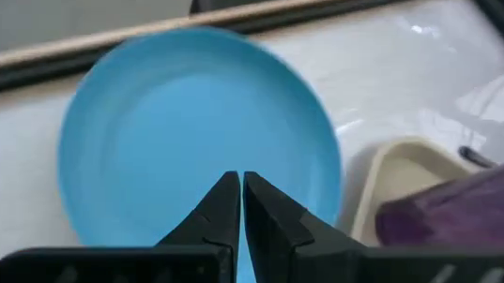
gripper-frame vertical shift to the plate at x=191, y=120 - down: 0.039 metres
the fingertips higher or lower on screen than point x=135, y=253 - higher
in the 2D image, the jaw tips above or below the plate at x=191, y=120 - below
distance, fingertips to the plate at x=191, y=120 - 0.202 metres
